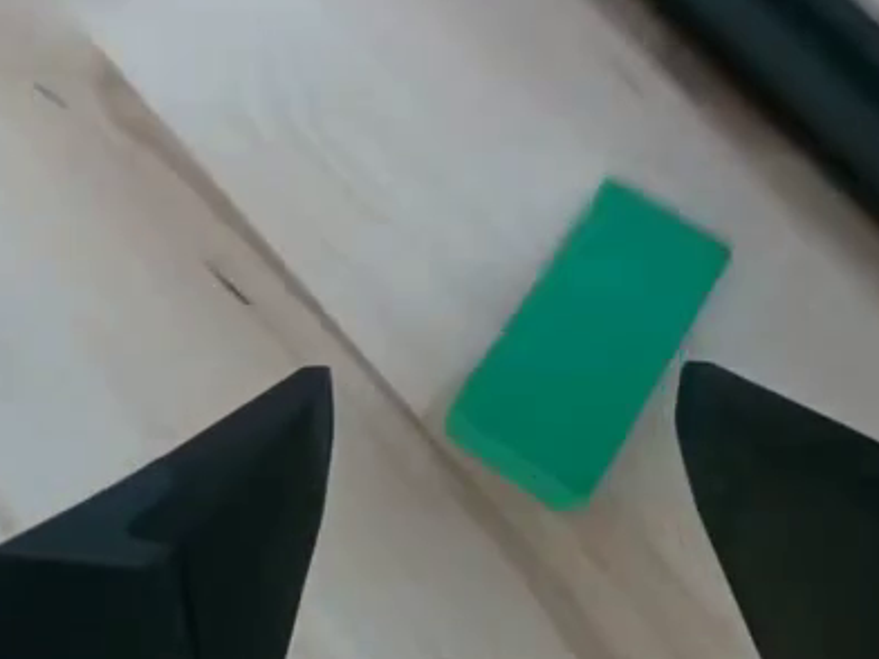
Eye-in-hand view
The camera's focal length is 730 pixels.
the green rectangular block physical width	2.8 centimeters
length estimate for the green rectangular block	6.0 centimeters
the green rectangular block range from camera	13.5 centimeters
